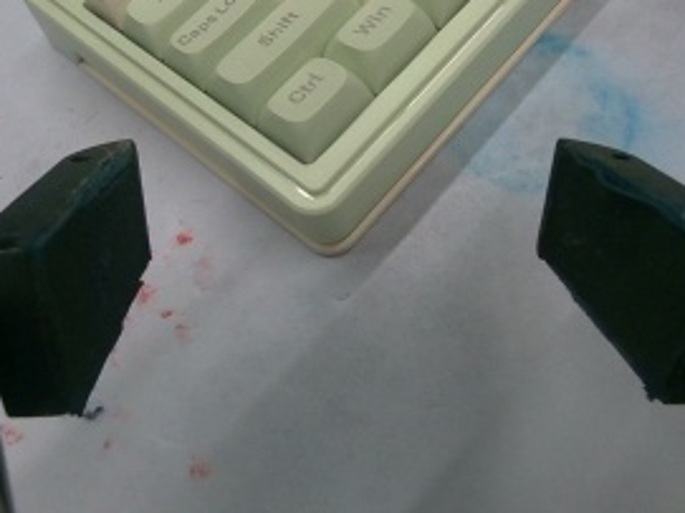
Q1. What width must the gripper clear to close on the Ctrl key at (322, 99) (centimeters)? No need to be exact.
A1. The breadth of the Ctrl key at (322, 99) is about 2 centimeters.

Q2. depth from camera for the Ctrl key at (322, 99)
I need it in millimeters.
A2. The estimated depth of the Ctrl key at (322, 99) from the camera is 120 millimeters.

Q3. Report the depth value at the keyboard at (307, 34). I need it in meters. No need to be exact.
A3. The estimated depth of the keyboard at (307, 34) from the camera is 0.13 meters.

